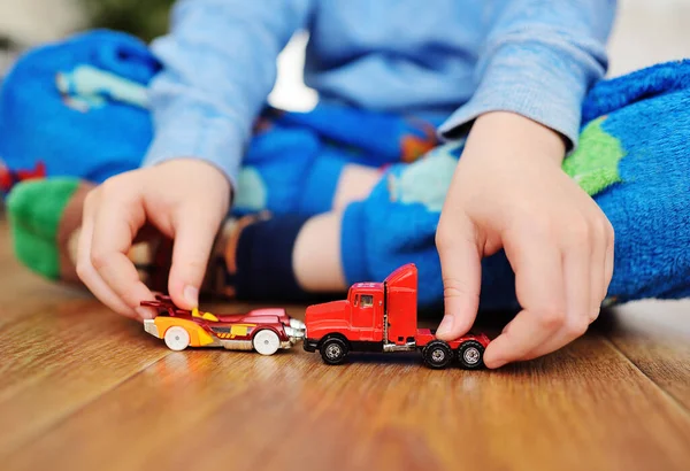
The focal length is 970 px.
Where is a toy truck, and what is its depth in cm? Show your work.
Location: (384, 325)
Edge pixels: (306, 314), (488, 341)
Span in pixels = √((488 - 306)² + (341 - 314)²) = 184 px
Real span ≈ 7.6 cm
Distance from the camera = focal length × real span / span in pixels = 970 × 7.6 / 184 = 40.1 cm
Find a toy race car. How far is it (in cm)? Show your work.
Location: (223, 329)
Edge pixels: (144, 322), (304, 334)
Span in pixels = √((304 - 144)² + (334 - 322)²) = 160 px
Real span ≈ 6.9 cm
Distance from the camera = focal length × real span / span in pixels = 970 × 6.9 / 160 = 41.8 cm
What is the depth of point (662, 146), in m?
0.436
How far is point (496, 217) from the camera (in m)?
0.384
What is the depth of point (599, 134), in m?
0.456
